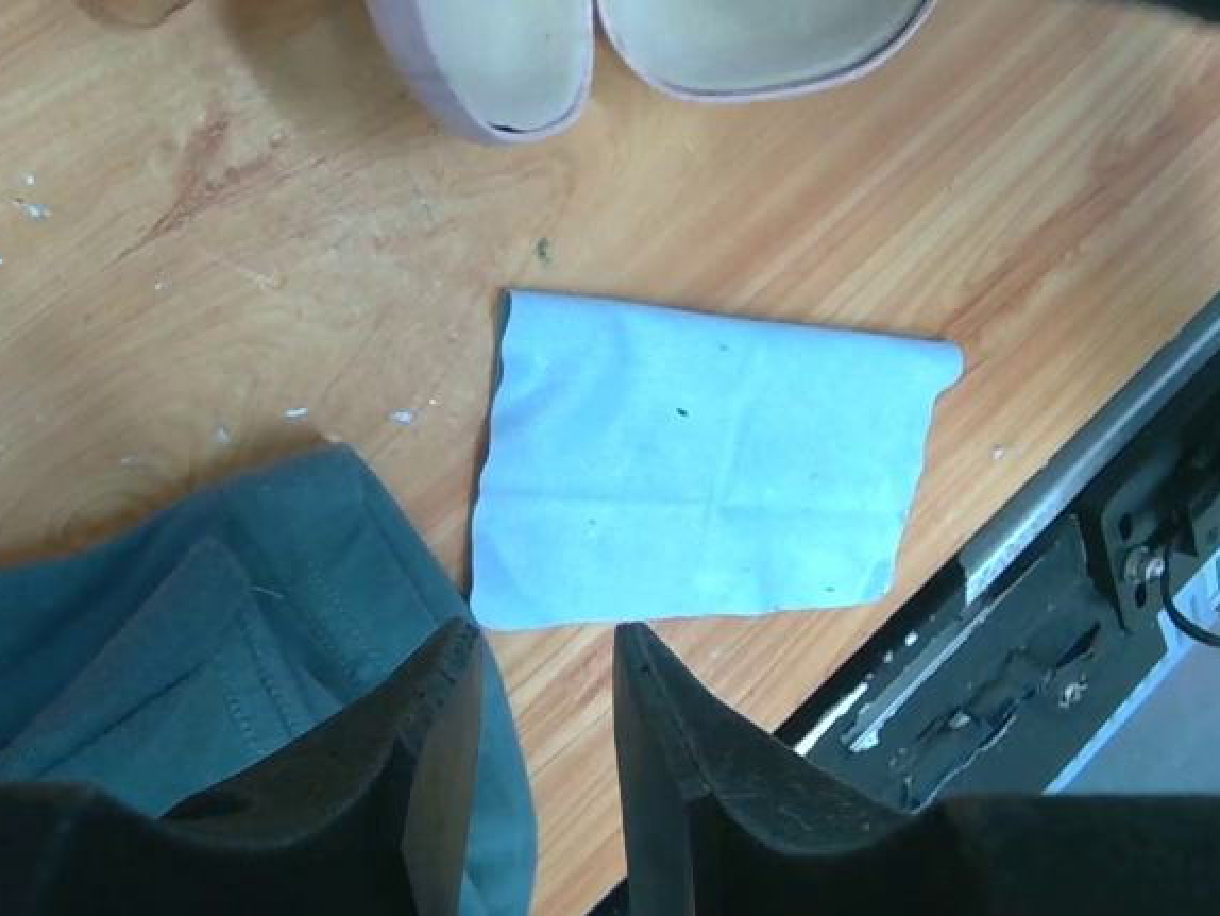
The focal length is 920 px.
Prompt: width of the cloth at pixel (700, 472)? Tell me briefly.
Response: Around 7.4 cm across.

